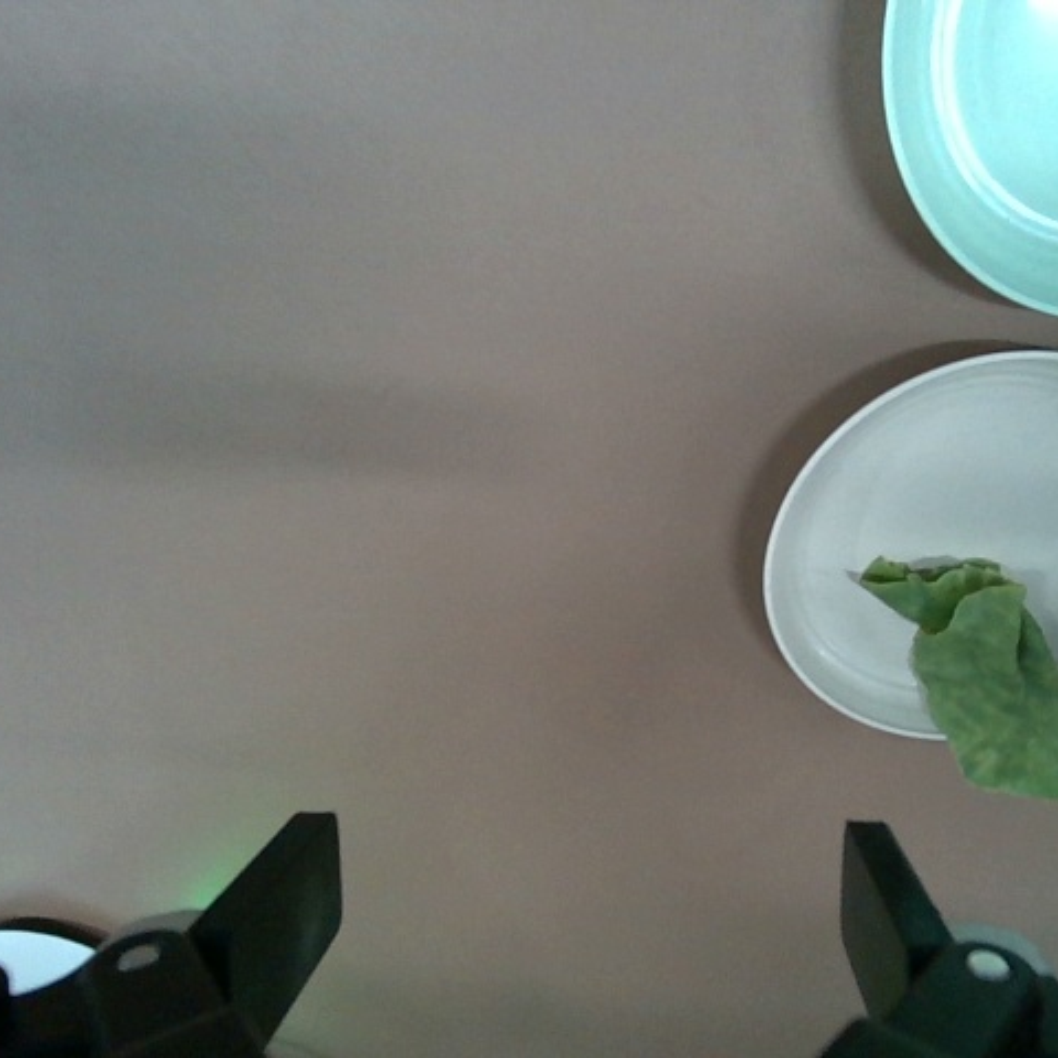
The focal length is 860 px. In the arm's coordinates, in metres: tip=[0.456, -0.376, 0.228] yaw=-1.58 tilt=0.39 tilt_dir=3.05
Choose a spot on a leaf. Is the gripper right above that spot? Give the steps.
Leaf: at (992, 684)
Spot straight below the gripper: (637, 430)
Gap right in the image ≈ 0.166 m
Gap up in the image ≈ -0.116 m
Image right, in the arm's axes = (cos(yaw), sin(yaw)) = (cos(-1.58), sin(-1.58)) = (-0.009, -1.000)
Image up, in the arm's axes = (-sin(yaw), cos(yaw)) = (1.000, -0.009)
Move = gap right * image right + gap up * image up = 0.166 * (-0.009, -1.000) + (-0.116) * (1.000, -0.009) = (-0.117, -0.165) m
New position = tip + move = (0.456, -0.376) + (-0.117, -0.165) = (0.339, -0.541) m
Length of the move = sqrt((-0.117)^2 + (-0.165)^2) = 0.202 m
Lined up (within 0.02 m)? 0.202 >= 0.02, so no
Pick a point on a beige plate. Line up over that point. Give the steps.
Beige plate: at (931, 490)
Spot straight below the gripper: (637, 430)
Gap right in the image ≈ 0.131 m
Gap up in the image ≈ -0.028 m
Image right, in the arm's axes = (cos(yaw), sin(yaw)) = (cos(-1.58), sin(-1.58)) = (-0.009, -1.000)
Image up, in the arm's axes = (-sin(yaw), cos(yaw)) = (1.000, -0.009)
Move = gap right * image right + gap up * image up = 0.131 * (-0.009, -1.000) + (-0.028) * (1.000, -0.009) = (-0.029, -0.131) m
New position = tip + move = (0.456, -0.376) + (-0.029, -0.131) = (0.427, -0.507) m
Length of the move = sqrt((-0.029)^2 + (-0.131)^2) = 0.134 m
Lined up to begin with (within 0.02 m)? 0.134 >= 0.02, so no
